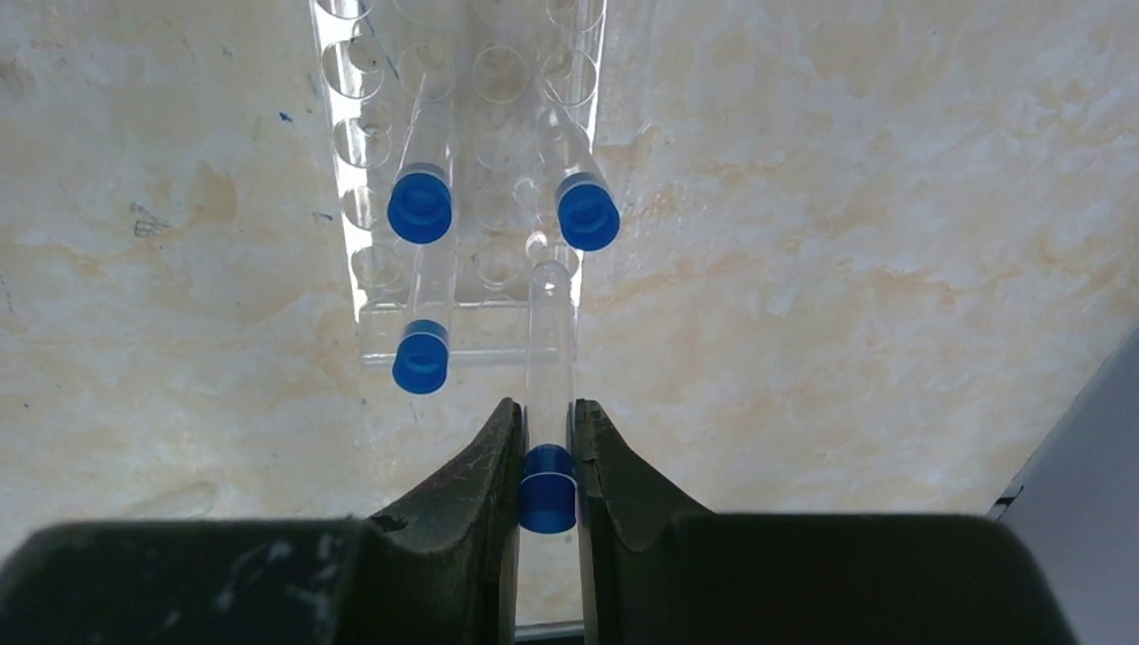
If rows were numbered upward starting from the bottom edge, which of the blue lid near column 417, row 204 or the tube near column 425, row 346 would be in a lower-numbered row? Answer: The tube
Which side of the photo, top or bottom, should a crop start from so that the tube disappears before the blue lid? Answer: Bottom
